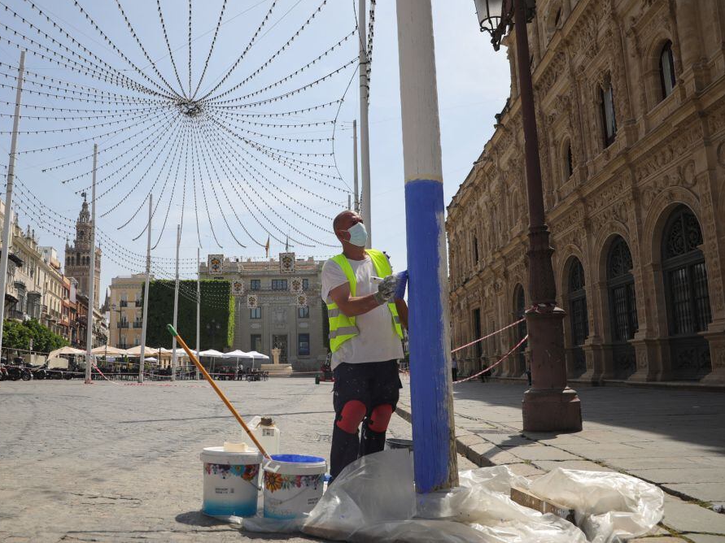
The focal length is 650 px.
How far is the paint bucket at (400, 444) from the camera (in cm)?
371.7
